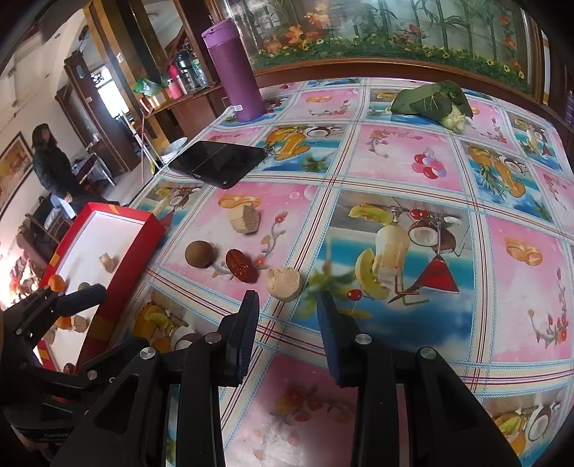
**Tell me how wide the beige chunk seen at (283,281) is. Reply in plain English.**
24 millimeters, roughly.

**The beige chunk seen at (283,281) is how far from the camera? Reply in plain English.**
I'd estimate 143 millimeters.

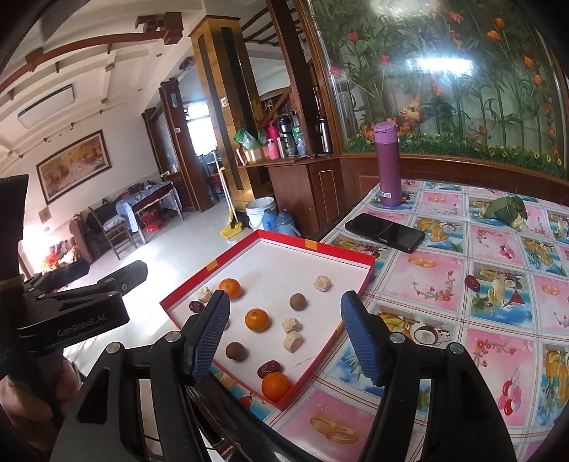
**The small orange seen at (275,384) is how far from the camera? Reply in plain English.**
I'd estimate 182 millimeters.

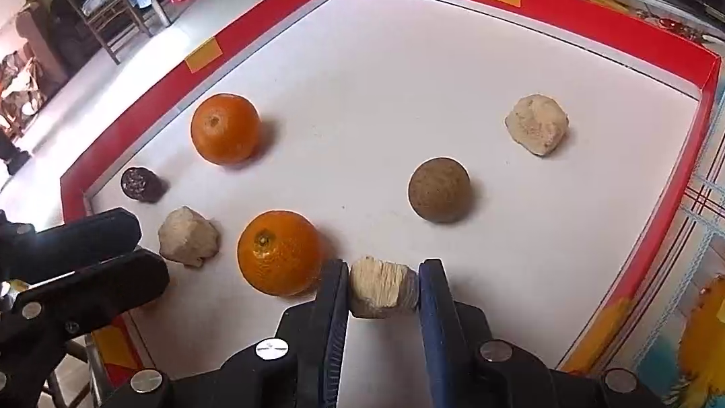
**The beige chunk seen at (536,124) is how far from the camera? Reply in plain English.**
I'd estimate 153 millimeters.

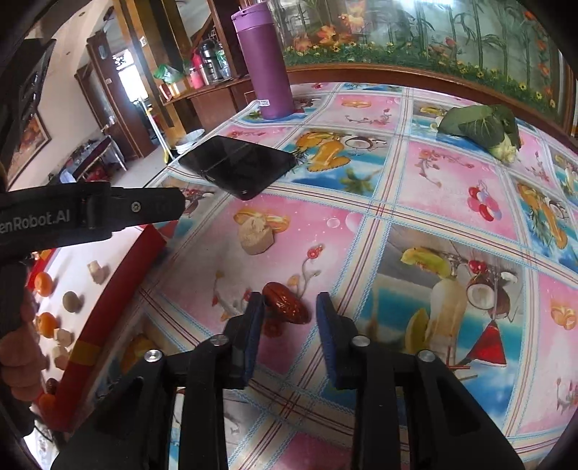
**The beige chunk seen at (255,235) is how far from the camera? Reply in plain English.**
I'd estimate 167 millimeters.

